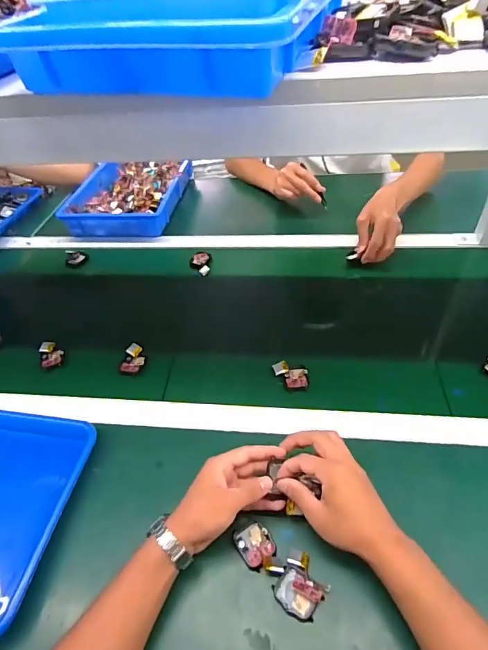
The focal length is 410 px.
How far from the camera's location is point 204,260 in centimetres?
81.7

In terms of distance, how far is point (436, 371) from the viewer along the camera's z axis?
59.9 centimetres

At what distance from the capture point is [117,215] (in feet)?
2.960

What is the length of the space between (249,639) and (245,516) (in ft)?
0.372

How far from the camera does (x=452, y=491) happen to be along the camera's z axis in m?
0.477

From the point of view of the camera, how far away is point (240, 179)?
1021mm

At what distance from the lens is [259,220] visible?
100.0cm

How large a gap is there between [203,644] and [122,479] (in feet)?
0.711

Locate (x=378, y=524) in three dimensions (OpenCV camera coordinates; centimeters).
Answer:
(12.7, 18.9, 38.5)

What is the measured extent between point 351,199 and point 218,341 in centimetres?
66.7

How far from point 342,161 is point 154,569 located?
3.325 feet

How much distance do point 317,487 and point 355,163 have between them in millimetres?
917

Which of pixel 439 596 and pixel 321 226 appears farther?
pixel 321 226

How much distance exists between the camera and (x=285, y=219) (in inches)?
39.70

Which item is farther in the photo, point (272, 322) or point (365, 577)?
point (272, 322)

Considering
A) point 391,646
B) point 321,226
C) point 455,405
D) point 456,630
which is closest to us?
point 456,630

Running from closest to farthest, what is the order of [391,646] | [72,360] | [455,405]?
[391,646], [455,405], [72,360]

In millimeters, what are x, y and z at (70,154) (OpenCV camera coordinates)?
(-153, -150, 357)

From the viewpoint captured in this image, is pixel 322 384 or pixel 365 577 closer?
pixel 365 577

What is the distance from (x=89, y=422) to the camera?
0.565m

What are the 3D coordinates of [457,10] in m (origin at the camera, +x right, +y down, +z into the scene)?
(0.157, -0.231, 0.298)

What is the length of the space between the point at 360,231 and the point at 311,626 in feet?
2.057

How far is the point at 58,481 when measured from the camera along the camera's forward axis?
557 mm
